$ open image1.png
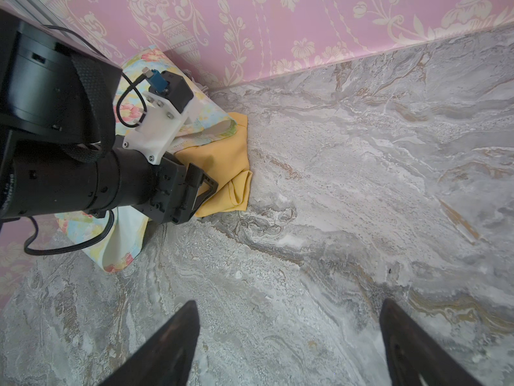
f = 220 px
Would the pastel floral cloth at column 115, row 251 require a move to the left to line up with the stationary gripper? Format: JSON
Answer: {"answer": false}
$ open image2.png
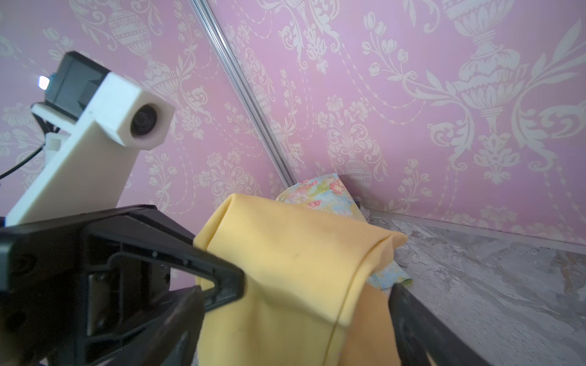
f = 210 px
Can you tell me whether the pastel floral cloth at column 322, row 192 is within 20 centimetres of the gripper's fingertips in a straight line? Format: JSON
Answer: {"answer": false}
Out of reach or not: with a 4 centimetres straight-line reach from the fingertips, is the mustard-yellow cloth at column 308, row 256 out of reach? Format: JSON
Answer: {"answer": false}
